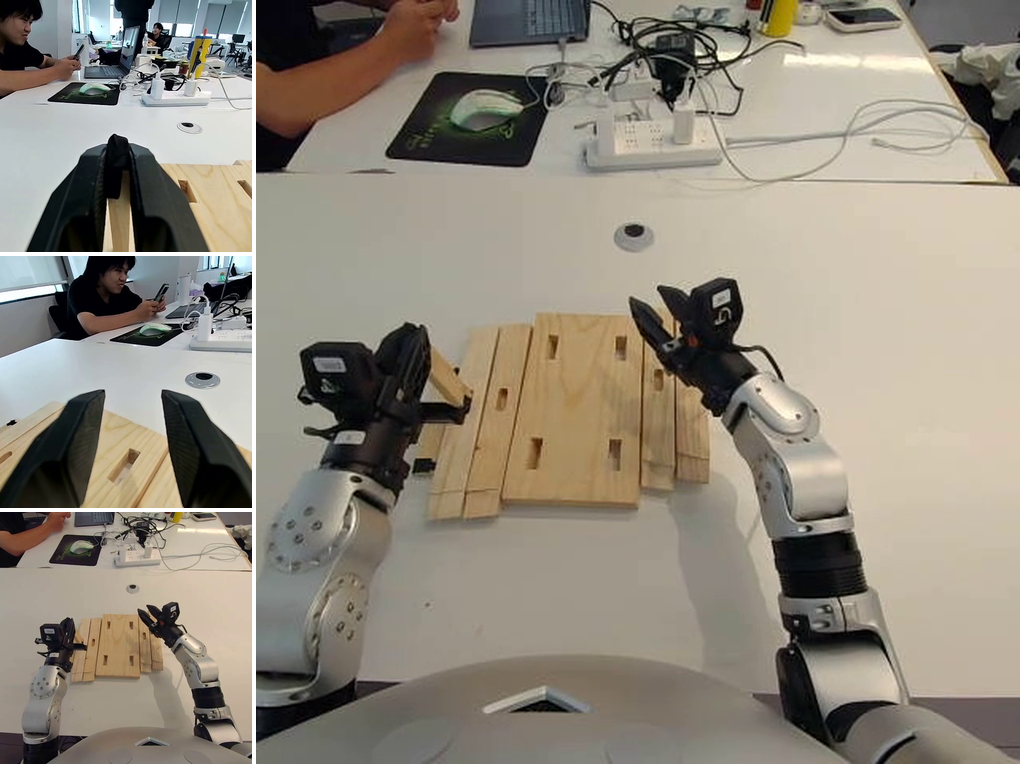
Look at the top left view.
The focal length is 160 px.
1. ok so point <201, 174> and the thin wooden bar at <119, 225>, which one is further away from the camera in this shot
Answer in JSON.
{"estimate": "point <201, 174>"}
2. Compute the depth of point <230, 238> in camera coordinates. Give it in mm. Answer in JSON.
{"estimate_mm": 153}
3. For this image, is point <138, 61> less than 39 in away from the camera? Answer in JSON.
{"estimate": false}
